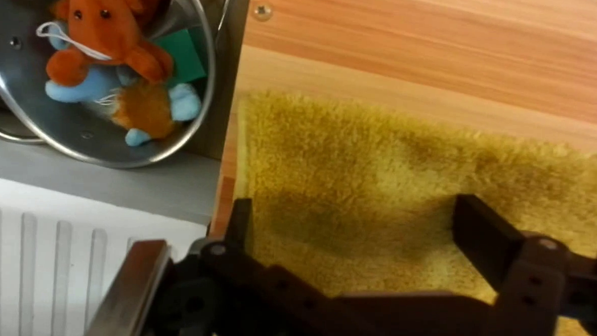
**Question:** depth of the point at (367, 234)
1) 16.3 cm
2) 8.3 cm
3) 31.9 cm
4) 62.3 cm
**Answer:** 1

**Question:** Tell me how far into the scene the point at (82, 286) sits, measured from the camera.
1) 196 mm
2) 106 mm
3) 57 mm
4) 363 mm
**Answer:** 1

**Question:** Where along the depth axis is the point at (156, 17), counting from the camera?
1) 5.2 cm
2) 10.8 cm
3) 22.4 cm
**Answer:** 3

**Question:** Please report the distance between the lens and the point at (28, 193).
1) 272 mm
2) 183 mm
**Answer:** 2

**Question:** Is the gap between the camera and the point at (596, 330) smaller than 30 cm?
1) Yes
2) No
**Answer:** 1

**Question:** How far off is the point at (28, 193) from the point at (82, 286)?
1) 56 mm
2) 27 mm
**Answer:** 1

